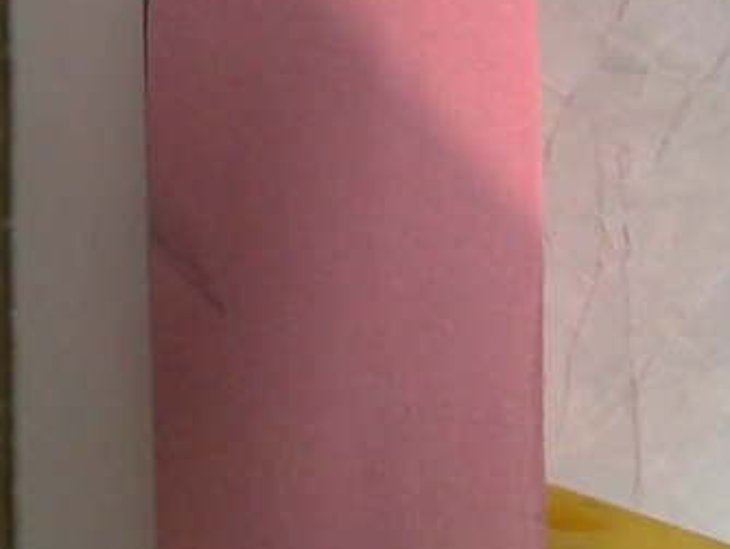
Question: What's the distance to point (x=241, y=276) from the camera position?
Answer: The depth is 6.2 centimeters.

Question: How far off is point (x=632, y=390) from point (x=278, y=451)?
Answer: 15.0 centimeters

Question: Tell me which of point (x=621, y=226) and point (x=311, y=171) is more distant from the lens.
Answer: I think point (x=621, y=226).

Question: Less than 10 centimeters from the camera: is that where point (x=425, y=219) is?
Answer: Yes.

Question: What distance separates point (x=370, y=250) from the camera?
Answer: I'd say 6.3 centimeters.

